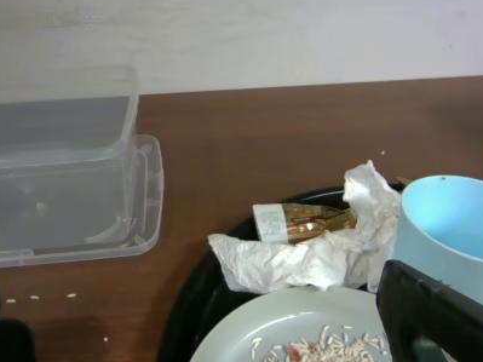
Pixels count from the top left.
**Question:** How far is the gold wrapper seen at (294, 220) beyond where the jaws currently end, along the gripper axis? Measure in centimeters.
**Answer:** The gold wrapper seen at (294, 220): 18.1 centimeters.

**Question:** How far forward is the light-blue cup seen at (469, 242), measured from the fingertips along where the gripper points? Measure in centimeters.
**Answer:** Estimated 13.4 centimeters.

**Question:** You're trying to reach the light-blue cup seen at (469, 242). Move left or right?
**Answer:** For the light-blue cup seen at (469, 242), it's right.

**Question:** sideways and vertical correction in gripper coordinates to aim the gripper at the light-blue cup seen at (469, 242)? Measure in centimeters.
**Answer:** To center the light-blue cup seen at (469, 242) on the tool axis, the gripper moves 18.6 centimeters right and 10.0 centimeters down.

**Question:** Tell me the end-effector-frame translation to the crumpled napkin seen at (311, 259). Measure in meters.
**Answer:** Shift 0.083 meters right, 0.115 meters down and 0.135 meters forward.

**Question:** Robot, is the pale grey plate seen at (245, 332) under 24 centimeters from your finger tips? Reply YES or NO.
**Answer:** YES

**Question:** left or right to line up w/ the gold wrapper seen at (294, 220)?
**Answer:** The answer is right.

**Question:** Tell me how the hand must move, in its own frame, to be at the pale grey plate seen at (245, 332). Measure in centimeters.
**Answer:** Measured from the fingertips in the gripper frame, the pale grey plate seen at (245, 332) lies 3.4 centimeters right, 13.9 centimeters down and 9.7 centimeters forward.

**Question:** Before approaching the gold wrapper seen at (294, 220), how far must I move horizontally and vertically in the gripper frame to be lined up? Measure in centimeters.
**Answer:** The alignment correction needed for the gold wrapper seen at (294, 220) in the end effector's frame is 8.2 centimeters right and 11.7 centimeters down.

